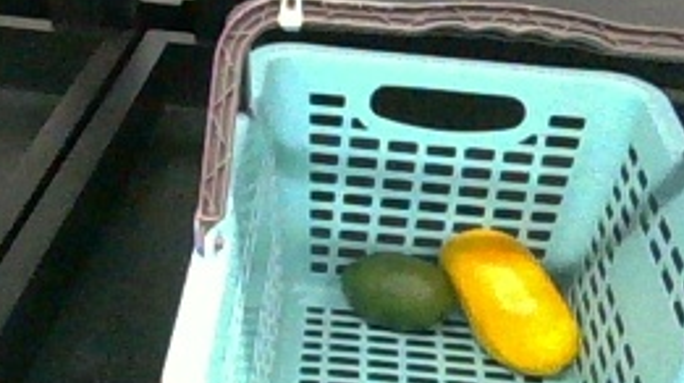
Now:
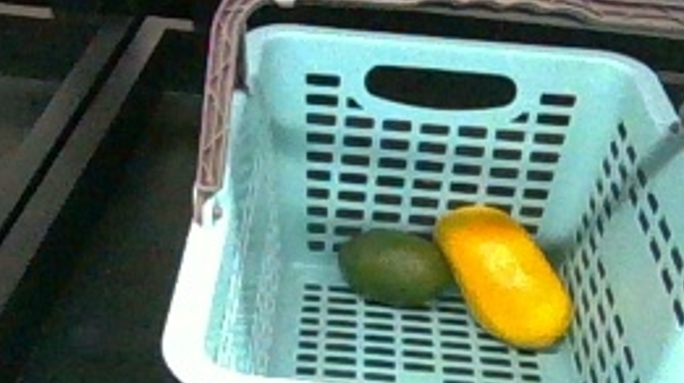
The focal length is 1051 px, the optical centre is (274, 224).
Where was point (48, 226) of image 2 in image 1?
[46, 248]
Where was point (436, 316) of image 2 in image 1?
[440, 340]
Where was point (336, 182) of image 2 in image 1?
[340, 203]
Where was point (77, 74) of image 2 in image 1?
[77, 89]
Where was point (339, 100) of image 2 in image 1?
[343, 121]
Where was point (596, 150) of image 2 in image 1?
[605, 175]
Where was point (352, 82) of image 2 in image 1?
[357, 102]
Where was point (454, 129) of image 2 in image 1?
[461, 151]
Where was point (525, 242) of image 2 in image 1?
[532, 267]
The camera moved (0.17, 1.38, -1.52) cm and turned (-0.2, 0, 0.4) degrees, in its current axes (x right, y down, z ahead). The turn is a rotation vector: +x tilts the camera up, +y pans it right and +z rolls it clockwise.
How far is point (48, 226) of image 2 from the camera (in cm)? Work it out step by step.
Same point in image 1: (46, 248)
Lens distortion: small
With the camera's turn undone = (46, 248) rotated by (0.2, 0, -0.4) degrees = (46, 246)
Parallax in y = 246 − 226 = 20 px
Pixels from centre = 246 − 224 = 22 px
Depth = (focal length × move down − pixels from centre × move ahead) ÷ parallax = (1051 × 1.38 − 22 × (-1.52)) ÷ 20 = (1450.38 − (-33.44)) ÷ 20 = 1483.82 ÷ 20 = 74.2 cm
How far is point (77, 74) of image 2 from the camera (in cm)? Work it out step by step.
Same point in image 1: (77, 89)
Lens distortion: small
With the camera's turn undone = (77, 89) rotated by (0.2, 0, -0.4) degrees = (76, 87)
Parallax in y = 87 − 74 = 13 px
Pixels from centre = 87 − 224 = -137 px
Depth = (focal length × move down − pixels from centre × move ahead) ÷ parallax = (1051 × 1.38 − (-137) × (-1.52)) ÷ 13 = (1450.38 − 208.24) ÷ 13 = 1242.14 ÷ 13 = 95.5 cm
